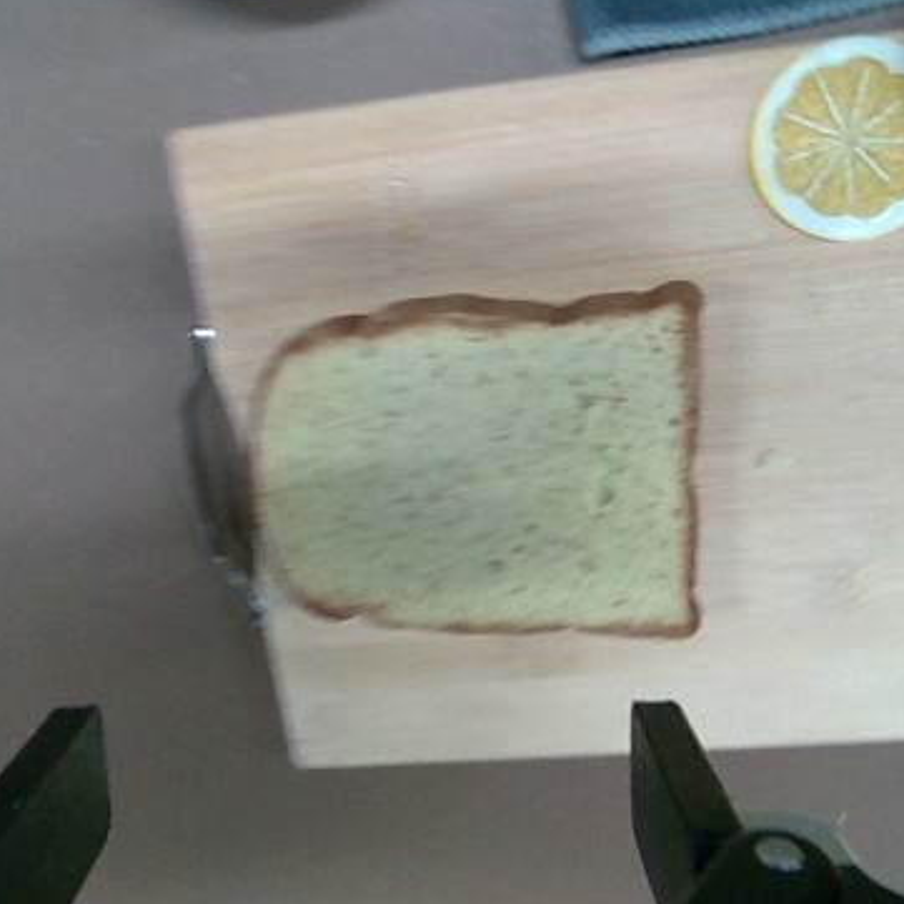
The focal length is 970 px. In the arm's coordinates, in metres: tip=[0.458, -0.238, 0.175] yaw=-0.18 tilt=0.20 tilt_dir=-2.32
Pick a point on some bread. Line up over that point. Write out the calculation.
Bread: pixel (469, 462)
Going straight down, the gripper lands at: (446, 427)
Gap right in the image ≈ 0.007 m
Gap up in the image ≈ -0.012 m
Image right, in the arm's axes = (cos(yaw), sin(yaw)) = (cos(-0.18), sin(-0.18)) = (0.984, -0.179)
Image up, in the arm's axes = (-sin(yaw), cos(yaw)) = (0.179, 0.984)
Move = gap right × image right + gap up × image up = 0.007 × (0.984, -0.179) + (-0.012) × (0.179, 0.984) = (0.005, -0.013) m
Target = tip + move = (0.458, -0.238) + (0.005, -0.013) = (0.463, -0.251) m
Distance to move = √(0.005² + (-0.013)²) = 0.014 m
Already lined up (within 0.02 m)? 0.014 < 0.02, so yes
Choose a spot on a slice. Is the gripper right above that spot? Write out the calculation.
Slice: pixel (855, 131)
Going straight down, the gripper lands at: (446, 427)
Gap right in the image ≈ 0.119 m
Gap up in the image ≈ 0.091 m
Image right, in the arm's axes = (cos(yaw), sin(yaw)) = (cos(-0.18), sin(-0.18)) = (0.984, -0.179)
Image up, in the arm's axes = (-sin(yaw), cos(yaw)) = (0.179, 0.984)
Move = gap right × image right + gap up × image up = 0.119 × (0.984, -0.179) + 0.091 × (0.179, 0.984) = (0.133, 0.068) m
Target = tip + move = (0.458, -0.238) + (0.133, 0.068) = (0.591, -0.170) m
Distance to move = √(0.133² + 0.068²) = 0.149 m
Lined up (within 0.02 m)? 0.149 ≥ 0.02, so no
